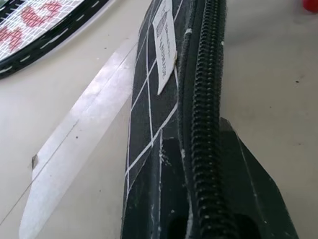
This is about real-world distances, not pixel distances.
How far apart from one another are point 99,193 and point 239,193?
0.142m

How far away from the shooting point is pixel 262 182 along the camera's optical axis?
2.55 inches

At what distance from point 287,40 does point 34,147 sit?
0.724ft

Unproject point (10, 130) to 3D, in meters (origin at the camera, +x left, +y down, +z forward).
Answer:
(0.152, 0.011, 0.294)

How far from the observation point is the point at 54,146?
24.1 centimetres

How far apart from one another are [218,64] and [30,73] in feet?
1.115

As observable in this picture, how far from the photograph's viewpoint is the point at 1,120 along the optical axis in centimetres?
31.8

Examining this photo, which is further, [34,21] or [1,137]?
[34,21]

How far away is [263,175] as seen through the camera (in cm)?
6.6

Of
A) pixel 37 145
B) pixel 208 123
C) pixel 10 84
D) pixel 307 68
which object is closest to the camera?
pixel 208 123

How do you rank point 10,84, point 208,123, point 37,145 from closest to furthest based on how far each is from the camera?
point 208,123
point 37,145
point 10,84

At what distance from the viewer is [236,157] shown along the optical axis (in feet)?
0.224

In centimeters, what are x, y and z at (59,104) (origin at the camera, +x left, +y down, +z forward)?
(9.8, -1.5, 28.1)

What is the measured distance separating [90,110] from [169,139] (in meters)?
0.190

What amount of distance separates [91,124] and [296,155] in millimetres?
159

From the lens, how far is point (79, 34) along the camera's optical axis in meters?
0.364

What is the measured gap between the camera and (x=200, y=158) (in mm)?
61

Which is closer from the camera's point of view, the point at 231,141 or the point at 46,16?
the point at 231,141

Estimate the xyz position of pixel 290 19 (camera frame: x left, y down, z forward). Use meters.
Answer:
(-0.093, -0.071, 0.196)

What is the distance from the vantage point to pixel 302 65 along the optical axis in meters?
0.165

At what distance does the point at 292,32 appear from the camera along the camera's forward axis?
0.186 meters

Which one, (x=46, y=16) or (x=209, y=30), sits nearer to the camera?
(x=209, y=30)

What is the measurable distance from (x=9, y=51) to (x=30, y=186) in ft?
0.807
